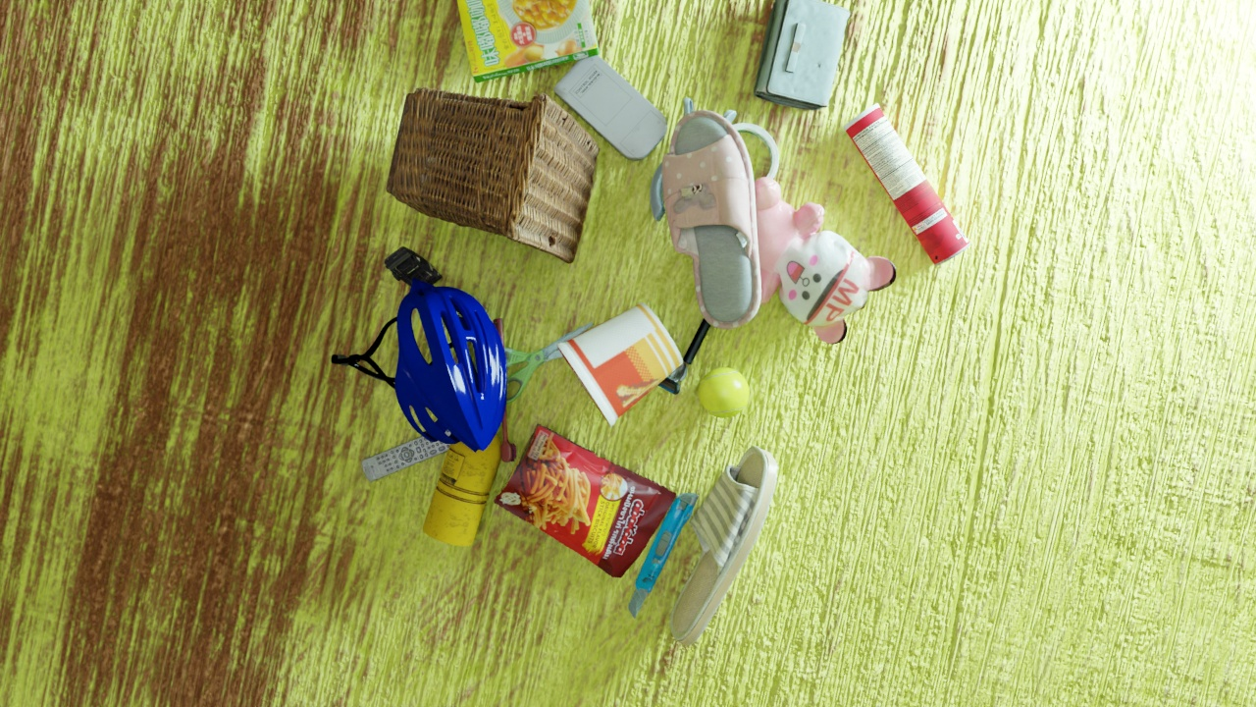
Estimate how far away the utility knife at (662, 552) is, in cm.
119.6
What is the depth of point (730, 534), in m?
1.123
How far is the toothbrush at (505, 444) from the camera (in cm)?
117.9
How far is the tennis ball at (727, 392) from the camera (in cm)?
116.1
